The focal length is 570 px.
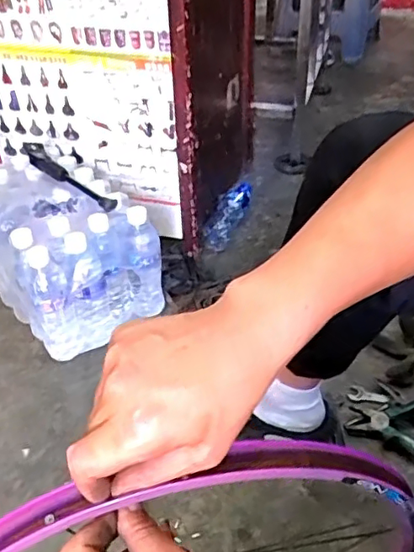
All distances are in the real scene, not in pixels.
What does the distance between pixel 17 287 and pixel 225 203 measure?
51.4cm

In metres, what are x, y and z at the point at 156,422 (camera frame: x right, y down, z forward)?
(-0.026, 0.077, 0.293)

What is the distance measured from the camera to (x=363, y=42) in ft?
7.057

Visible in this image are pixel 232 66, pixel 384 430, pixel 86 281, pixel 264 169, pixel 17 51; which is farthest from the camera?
pixel 264 169

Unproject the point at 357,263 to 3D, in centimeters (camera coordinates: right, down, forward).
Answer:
(9.0, -0.7, 34.7)

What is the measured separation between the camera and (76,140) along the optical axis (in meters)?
1.157

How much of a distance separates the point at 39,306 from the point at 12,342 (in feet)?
0.546

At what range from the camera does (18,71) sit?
110.6cm

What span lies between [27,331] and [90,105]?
0.445m

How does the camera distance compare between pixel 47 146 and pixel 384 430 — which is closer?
pixel 384 430

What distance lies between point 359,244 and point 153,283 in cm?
73.5

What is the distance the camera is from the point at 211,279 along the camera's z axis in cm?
115.2

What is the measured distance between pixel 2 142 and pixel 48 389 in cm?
56.9

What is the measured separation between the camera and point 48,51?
106.4cm

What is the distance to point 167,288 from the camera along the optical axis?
3.638 ft

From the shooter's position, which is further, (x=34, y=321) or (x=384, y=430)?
(x=34, y=321)

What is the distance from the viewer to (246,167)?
58.86 inches

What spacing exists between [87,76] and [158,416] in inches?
35.84

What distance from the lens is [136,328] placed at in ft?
1.098

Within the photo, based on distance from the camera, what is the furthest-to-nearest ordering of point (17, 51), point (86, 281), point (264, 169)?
1. point (264, 169)
2. point (17, 51)
3. point (86, 281)

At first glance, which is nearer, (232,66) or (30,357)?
(30,357)

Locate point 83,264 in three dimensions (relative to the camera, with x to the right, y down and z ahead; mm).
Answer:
(-199, -17, 922)

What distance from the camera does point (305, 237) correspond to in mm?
366
